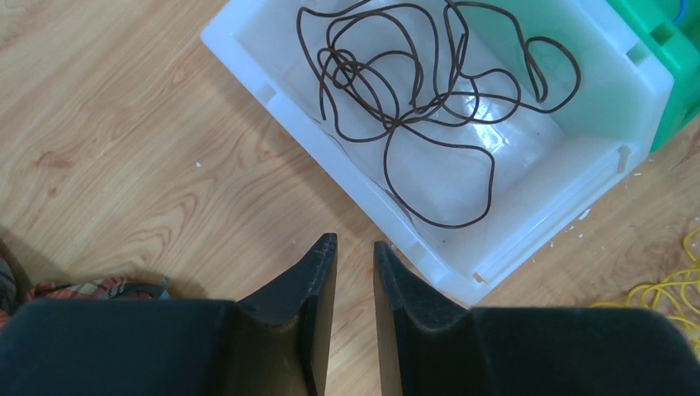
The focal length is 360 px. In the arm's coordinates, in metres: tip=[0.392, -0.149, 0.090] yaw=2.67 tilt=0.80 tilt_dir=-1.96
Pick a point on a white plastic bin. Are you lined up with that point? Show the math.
White plastic bin: at (569, 152)
Where the gripper would land if it went straight down: (365, 221)
Offset right in the image ~ 0.112 m
Offset up in the image ~ 0.045 m
Image right, in the arm's axes = (cos(yaw), sin(yaw)) = (cos(2.67), sin(2.67)) = (-0.891, 0.454)
Image up, in the arm's axes = (-sin(yaw), cos(yaw)) = (-0.454, -0.891)
Move = offset right * image right + offset up * image up = 0.112 * (-0.891, 0.454) + 0.045 * (-0.454, -0.891) = (-0.120, 0.011) m
Target = tip + move = (0.392, -0.149) + (-0.120, 0.011) = (0.272, -0.138) m
Distance to move = sqrt((-0.120)**2 + 0.011**2) = 0.121 m
Lined up (within 0.02 m)? 0.121 >= 0.02, so no
